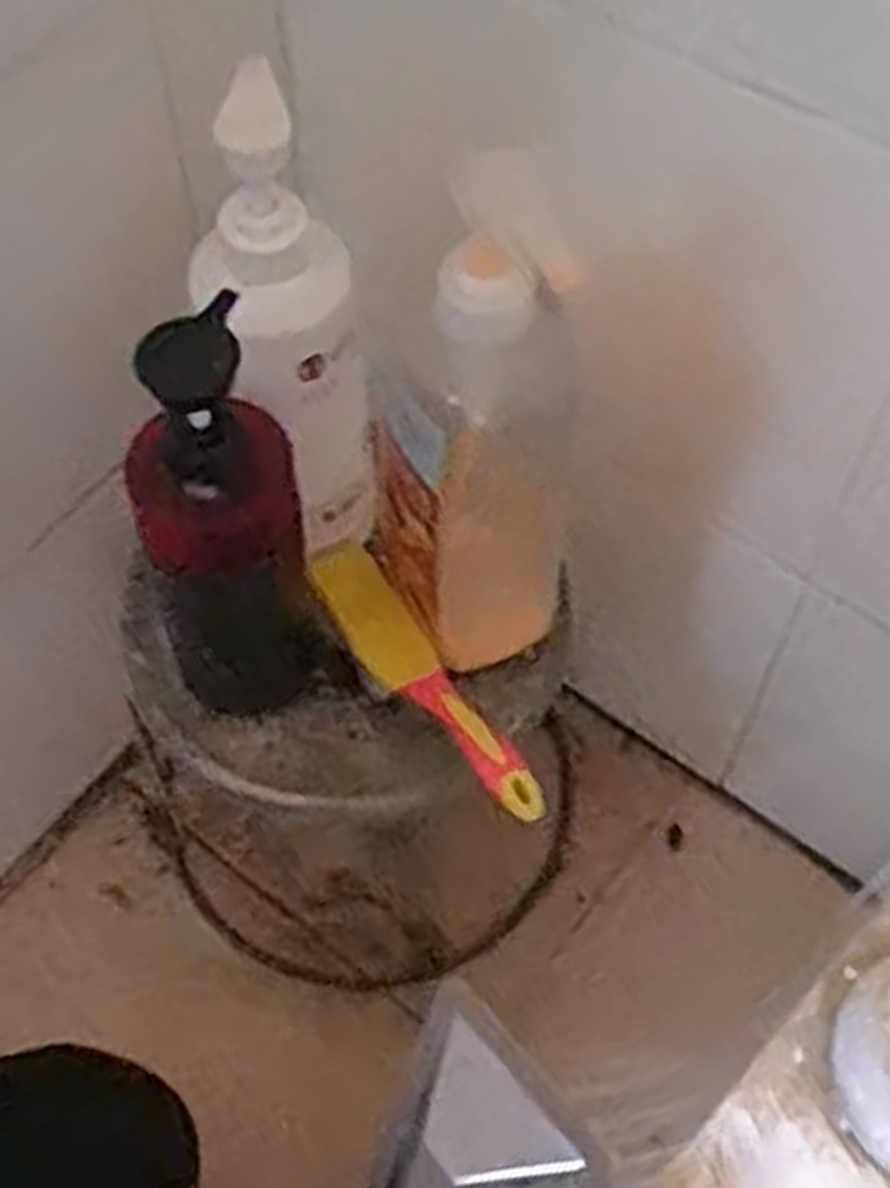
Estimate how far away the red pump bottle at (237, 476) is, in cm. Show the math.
Edge pixels: (160, 323), (270, 714)
Actual size ~ 17.2 cm
Size in pixels = sqrt((270 - 160)**2 + (714 - 323)**2) = 406 px
Focal length ~ 1380 px
Distance = focal length * actual size / size in pixels = 1380 * 17.2 / 406 = 58.5 cm
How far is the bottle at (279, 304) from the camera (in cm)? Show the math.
Edge pixels: (212, 132), (371, 524)
Actual size ~ 18.1 cm
Size in pixels = sqrt((371 - 212)**2 + (524 - 132)**2) = 423 px
Distance = focal length * actual size / size in pixels = 1380 * 18.1 / 423 = 59.0 cm
